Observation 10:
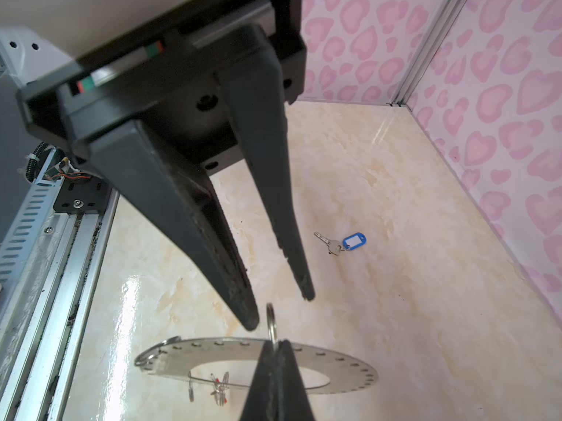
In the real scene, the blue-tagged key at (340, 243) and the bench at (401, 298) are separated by 4.7 inches, point to point.
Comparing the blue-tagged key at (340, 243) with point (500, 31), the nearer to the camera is the blue-tagged key at (340, 243).
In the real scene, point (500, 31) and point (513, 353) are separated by 22.7 inches, point to point.
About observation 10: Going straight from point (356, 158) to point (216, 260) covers 21.0 inches.
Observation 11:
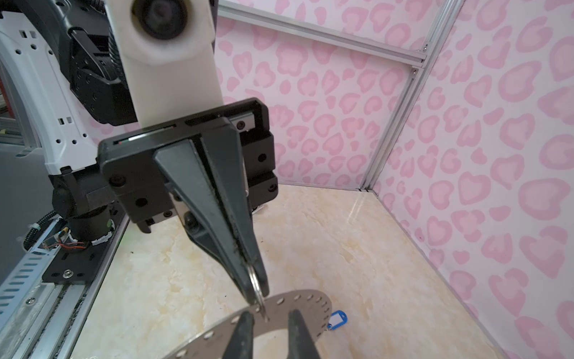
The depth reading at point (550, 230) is 17.9 inches.
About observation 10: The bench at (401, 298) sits 15.4 inches from the camera.
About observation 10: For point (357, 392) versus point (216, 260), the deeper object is point (357, 392).
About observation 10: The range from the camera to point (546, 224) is 17.9 inches.
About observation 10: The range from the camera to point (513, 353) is 14.6 inches.
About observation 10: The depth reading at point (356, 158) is 22.3 inches.
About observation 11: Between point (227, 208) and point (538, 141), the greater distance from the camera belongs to point (538, 141).
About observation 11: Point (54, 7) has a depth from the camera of 8.5 inches.
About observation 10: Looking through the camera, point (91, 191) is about 15.6 inches away.
